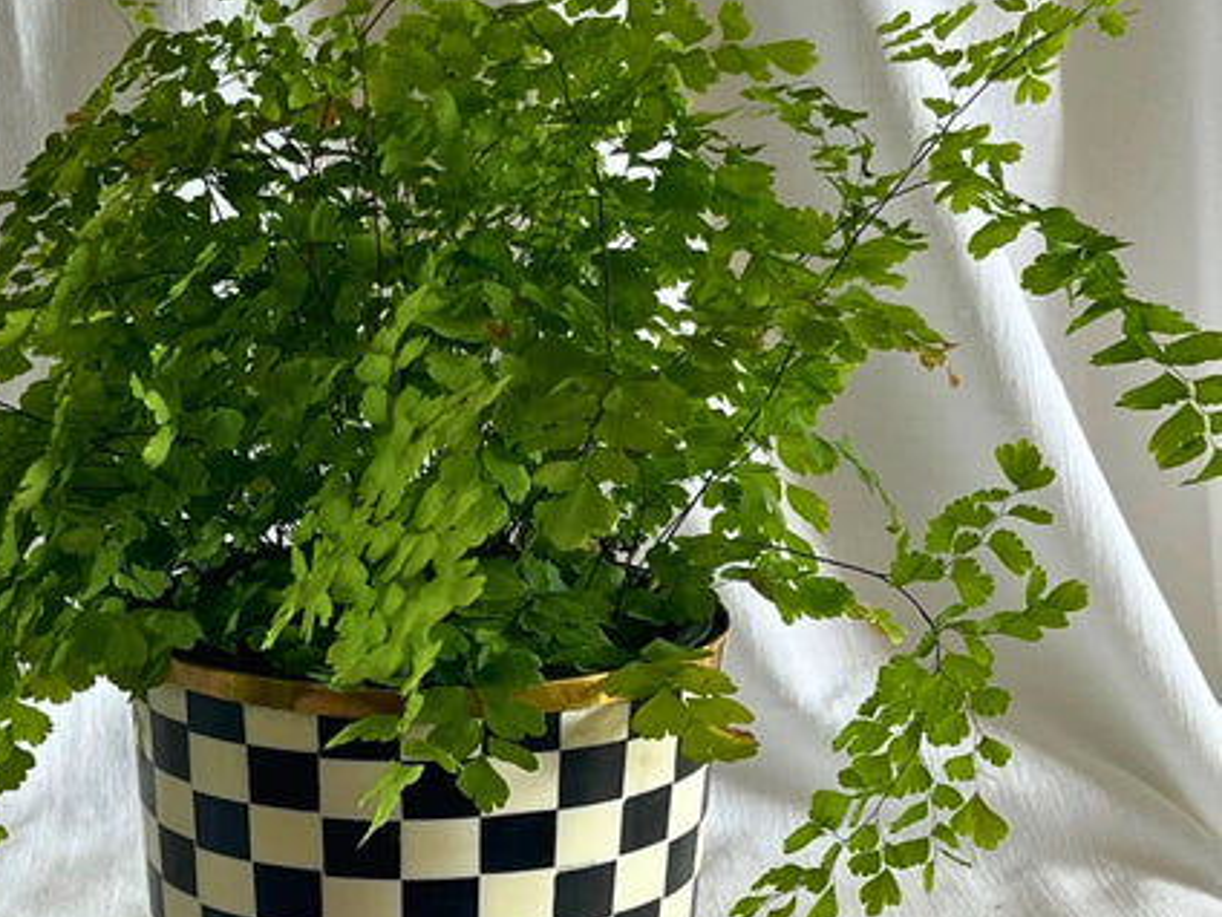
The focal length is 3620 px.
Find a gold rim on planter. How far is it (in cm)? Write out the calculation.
Position in the image: (384, 696)
Edge pixels: (171, 684), (719, 661)
Apparent size = √((719 - 171)² + (684 - 661)²) = 548 px
Physical size ≈ 18.2 cm
Depth = focal length · physical size / apparent size = 3620 · 18.2 / 548 = 120.2 cm
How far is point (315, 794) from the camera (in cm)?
121.9
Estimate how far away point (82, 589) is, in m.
1.209
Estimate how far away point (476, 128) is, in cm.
119.7
